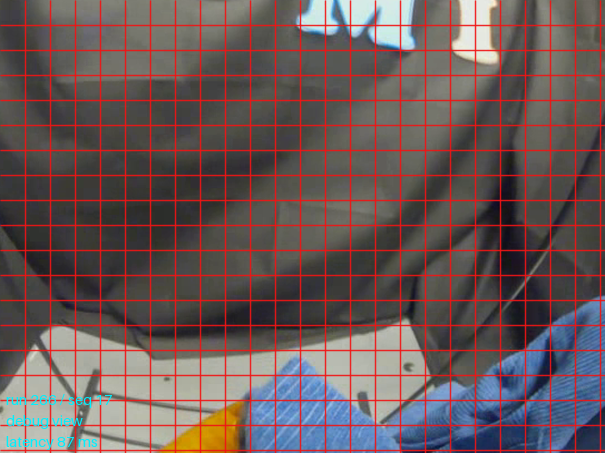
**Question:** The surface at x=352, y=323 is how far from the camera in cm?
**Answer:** 132.9cm

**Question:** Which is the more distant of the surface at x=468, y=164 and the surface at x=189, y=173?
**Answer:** the surface at x=468, y=164

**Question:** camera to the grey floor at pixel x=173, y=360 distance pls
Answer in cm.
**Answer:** 108.6cm

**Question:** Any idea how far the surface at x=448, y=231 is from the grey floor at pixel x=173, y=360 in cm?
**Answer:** 107.2cm

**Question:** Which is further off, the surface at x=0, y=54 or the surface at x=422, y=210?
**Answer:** the surface at x=422, y=210

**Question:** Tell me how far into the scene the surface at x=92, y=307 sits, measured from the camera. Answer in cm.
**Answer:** 106.7cm

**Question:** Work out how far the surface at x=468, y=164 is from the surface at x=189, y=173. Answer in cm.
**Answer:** 86.5cm

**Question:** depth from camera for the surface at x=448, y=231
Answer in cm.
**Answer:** 115.9cm

